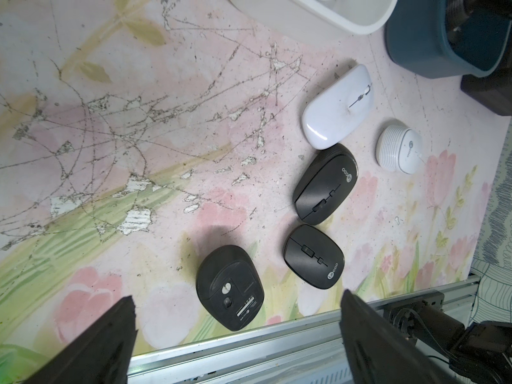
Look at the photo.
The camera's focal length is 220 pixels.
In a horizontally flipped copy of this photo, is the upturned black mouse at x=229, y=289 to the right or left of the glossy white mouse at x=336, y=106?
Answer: right
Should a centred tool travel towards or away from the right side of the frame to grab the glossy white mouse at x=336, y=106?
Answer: towards
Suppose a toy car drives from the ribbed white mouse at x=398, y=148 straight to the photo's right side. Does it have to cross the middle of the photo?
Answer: no
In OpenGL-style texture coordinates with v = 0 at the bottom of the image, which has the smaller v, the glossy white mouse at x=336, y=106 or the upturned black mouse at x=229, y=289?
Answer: the upturned black mouse
